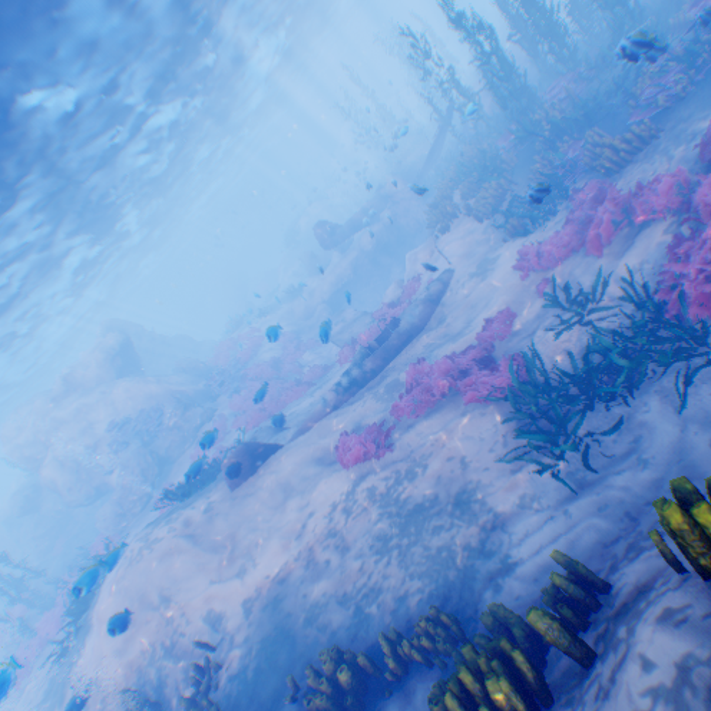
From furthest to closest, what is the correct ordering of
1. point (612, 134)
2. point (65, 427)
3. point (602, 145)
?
point (65, 427) → point (612, 134) → point (602, 145)

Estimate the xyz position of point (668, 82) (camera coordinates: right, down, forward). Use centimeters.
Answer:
(773, -672, 1101)

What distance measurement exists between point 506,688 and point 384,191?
28.9 m

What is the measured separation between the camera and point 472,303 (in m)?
14.2

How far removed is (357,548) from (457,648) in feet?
10.6

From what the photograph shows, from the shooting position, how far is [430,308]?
1583 centimetres

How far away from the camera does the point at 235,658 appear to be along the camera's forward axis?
9.38 m

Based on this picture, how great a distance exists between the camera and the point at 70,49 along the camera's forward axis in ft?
43.1

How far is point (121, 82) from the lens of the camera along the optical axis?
17050mm

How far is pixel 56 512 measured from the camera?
30093 millimetres

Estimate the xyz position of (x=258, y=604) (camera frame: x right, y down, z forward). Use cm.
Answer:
(-208, 540, 1002)

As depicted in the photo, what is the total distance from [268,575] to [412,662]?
454 centimetres

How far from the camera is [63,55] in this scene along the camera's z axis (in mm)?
13032

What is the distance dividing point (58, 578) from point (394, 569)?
83.3ft

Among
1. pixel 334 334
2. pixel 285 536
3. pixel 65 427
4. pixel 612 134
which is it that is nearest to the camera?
pixel 285 536

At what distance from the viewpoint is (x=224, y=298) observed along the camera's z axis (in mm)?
53213

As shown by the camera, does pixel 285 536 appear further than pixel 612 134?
No

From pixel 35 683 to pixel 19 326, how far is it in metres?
20.3

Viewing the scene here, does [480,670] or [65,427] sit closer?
[480,670]

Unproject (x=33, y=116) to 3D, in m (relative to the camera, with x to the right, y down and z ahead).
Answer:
(-9.40, -7.00, 13.99)

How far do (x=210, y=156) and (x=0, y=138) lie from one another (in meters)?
31.1

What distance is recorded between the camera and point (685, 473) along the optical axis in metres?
5.80

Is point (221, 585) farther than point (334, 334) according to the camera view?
No
